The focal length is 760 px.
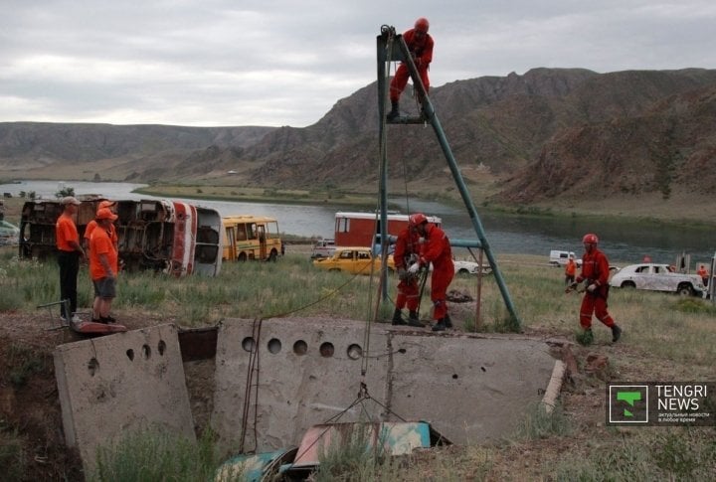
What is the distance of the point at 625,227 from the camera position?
2985 inches

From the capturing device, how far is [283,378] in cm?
998

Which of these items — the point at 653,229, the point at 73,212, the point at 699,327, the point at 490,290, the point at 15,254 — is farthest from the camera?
the point at 653,229

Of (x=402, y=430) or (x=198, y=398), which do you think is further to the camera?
(x=198, y=398)

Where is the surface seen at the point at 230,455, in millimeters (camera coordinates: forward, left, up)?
(9633, 1609, -2705)

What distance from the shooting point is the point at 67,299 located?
9469 millimetres

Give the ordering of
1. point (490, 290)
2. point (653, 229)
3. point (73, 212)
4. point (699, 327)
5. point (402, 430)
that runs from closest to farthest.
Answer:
point (402, 430) < point (73, 212) < point (699, 327) < point (490, 290) < point (653, 229)

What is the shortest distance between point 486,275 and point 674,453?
2184cm

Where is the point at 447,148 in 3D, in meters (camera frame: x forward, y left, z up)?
(11.26, -1.32, 1.36)

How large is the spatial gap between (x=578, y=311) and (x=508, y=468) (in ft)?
31.8

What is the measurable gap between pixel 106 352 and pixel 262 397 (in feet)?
7.12

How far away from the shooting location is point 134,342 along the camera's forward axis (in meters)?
9.15

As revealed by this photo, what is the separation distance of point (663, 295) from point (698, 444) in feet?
73.8

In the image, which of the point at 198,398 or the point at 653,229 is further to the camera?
the point at 653,229

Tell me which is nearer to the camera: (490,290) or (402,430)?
(402,430)

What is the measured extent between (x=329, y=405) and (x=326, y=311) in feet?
9.68

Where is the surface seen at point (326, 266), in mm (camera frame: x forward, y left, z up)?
(27703, 1134, -936)

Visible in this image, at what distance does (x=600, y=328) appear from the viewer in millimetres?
13227

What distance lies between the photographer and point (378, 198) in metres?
10.5

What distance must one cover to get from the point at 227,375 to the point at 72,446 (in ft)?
7.70

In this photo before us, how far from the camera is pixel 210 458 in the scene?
7887mm

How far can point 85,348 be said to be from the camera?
851 centimetres

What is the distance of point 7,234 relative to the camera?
3297cm
